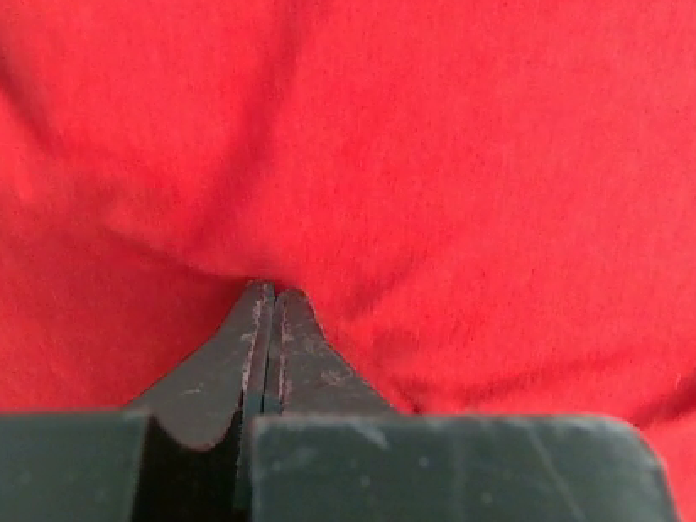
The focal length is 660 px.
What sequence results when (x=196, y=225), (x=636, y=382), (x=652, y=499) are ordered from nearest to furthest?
(x=652, y=499), (x=196, y=225), (x=636, y=382)

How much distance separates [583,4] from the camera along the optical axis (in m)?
0.151

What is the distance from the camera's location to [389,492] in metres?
0.032

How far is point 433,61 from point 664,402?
0.357 feet

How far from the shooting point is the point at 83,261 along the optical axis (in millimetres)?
143

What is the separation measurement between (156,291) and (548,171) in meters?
0.095

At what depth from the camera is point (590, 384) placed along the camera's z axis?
0.567 ft

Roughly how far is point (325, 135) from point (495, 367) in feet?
0.229

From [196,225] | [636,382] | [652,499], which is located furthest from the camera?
[636,382]

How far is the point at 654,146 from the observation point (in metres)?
0.163

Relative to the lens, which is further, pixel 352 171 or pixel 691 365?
pixel 691 365

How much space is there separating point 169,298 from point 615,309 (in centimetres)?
10.9

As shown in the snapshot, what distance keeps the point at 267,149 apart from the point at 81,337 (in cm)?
5.9

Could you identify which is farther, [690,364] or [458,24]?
[690,364]

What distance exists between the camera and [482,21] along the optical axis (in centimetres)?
14.7

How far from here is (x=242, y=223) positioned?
14.5 centimetres

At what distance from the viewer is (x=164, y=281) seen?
148 millimetres

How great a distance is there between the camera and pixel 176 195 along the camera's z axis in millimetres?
142

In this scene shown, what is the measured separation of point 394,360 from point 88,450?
0.128 m

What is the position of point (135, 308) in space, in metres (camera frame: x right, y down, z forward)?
(-0.048, 0.011, 0.147)

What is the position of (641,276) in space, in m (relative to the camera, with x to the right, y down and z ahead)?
(0.073, 0.004, 0.169)

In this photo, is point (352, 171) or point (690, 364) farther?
point (690, 364)

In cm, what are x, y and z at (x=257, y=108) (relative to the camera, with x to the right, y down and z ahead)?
(-2.0, -3.3, 14.2)
